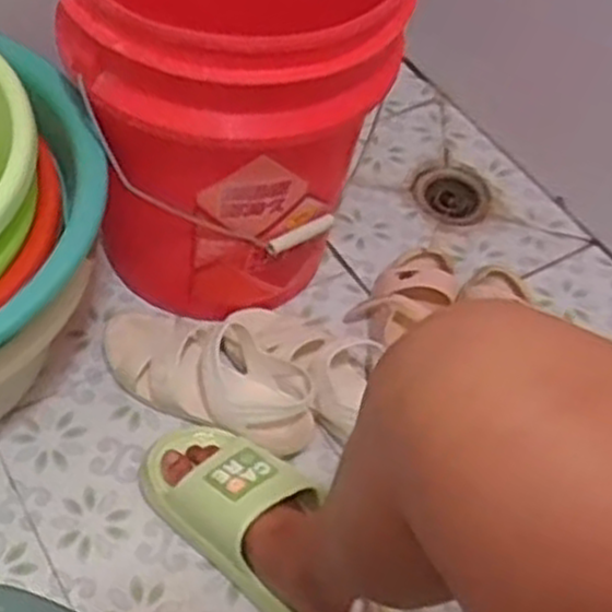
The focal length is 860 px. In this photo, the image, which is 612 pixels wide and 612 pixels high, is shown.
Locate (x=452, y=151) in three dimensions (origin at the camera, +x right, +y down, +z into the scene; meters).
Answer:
(0.206, -0.218, 1.258)

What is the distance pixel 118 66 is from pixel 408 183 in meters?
0.581

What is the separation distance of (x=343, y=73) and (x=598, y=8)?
512mm

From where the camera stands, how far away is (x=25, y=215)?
2.438 feet

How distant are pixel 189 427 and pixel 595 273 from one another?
560mm

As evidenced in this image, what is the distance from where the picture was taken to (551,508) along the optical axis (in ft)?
1.138

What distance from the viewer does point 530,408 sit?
351mm

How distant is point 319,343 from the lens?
91.5cm

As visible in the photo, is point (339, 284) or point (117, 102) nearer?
point (117, 102)

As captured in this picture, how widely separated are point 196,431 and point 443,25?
30.54 inches

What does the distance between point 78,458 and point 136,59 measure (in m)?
0.392

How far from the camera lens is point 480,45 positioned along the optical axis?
4.232 ft

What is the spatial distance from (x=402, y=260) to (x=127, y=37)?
1.562ft

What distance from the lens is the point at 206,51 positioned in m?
0.677

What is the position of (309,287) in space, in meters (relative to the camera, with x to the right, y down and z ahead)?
(0.004, -0.021, 1.044)

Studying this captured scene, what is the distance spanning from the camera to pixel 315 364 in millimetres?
870

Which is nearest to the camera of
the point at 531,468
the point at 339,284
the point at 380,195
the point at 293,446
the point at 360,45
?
the point at 531,468

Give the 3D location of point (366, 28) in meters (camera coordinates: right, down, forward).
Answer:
(0.045, -0.211, 0.674)

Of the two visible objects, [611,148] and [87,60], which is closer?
[87,60]

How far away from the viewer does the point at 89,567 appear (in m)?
0.777

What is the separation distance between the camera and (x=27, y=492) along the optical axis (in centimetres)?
81.3

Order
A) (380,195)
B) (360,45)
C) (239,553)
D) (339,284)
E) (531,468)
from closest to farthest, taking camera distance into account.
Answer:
1. (531,468)
2. (360,45)
3. (239,553)
4. (339,284)
5. (380,195)

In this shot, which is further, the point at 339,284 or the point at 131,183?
the point at 339,284
